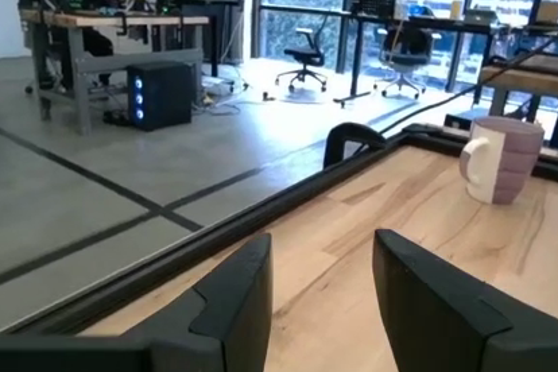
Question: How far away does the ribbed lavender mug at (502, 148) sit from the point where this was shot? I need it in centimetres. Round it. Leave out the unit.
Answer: 54

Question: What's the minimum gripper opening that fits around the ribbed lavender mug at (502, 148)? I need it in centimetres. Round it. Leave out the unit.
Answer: 10

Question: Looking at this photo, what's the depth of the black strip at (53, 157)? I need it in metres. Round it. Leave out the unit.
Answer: 2.74

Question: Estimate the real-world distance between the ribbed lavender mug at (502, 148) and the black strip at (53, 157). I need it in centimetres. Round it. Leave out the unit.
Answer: 278

